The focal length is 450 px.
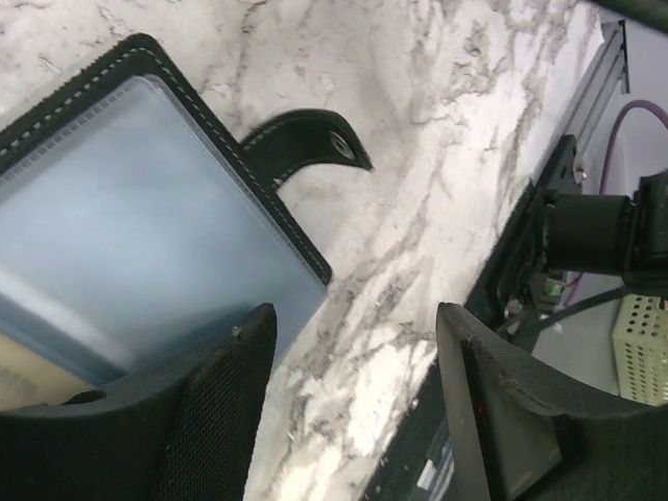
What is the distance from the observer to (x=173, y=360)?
98 millimetres

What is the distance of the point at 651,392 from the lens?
2.126ft

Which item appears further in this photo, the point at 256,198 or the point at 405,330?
the point at 405,330

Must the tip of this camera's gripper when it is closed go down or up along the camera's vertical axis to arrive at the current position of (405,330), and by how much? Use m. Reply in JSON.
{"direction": "down", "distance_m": 0.022}

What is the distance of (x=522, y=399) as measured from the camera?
0.227 ft

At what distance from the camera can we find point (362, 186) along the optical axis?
0.201 m

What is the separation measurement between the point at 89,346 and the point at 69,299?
1.3 centimetres

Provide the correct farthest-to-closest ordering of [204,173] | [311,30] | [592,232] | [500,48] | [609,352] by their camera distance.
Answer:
[609,352] → [592,232] → [500,48] → [311,30] → [204,173]

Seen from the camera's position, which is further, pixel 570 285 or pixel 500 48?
pixel 570 285

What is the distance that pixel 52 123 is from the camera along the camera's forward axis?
112 mm

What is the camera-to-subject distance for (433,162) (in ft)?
0.791

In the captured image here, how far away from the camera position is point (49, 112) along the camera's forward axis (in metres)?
0.113

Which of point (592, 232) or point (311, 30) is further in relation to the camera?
point (592, 232)

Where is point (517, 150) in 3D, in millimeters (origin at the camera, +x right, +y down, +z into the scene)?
(135, -73, 322)

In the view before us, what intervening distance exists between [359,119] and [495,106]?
13.8cm

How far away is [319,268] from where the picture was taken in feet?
0.581

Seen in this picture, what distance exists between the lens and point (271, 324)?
0.147m

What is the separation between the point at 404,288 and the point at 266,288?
97mm

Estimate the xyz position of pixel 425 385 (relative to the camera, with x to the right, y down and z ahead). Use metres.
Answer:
(0.053, 0.078, 0.257)

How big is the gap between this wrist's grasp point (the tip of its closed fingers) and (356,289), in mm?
55

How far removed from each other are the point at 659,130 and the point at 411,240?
500 mm

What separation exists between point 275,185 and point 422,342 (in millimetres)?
135

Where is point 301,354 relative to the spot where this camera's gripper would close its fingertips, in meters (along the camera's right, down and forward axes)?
(-0.020, 0.021, 0.034)

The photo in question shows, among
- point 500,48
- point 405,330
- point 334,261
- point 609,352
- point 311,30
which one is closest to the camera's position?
point 311,30

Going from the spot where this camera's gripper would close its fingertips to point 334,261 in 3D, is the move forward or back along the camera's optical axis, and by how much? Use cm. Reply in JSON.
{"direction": "forward", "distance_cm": 4.4}

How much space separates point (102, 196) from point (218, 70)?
5.6 centimetres

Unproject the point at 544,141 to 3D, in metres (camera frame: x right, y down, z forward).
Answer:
(0.175, -0.091, 0.360)
